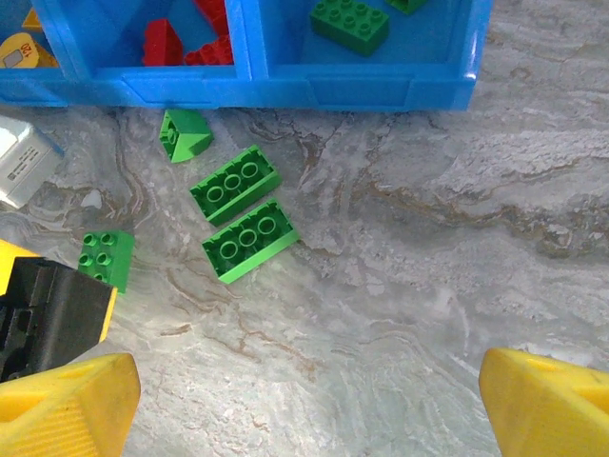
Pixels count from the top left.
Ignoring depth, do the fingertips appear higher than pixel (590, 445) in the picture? Yes.
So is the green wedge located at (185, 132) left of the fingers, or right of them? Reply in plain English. Left, no doubt.
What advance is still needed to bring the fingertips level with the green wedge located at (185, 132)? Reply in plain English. Roughly 23.5 centimeters ahead of the tips.
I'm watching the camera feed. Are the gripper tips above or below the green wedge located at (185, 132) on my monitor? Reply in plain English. The gripper tips appear below the green wedge located at (185, 132) in the camera image.
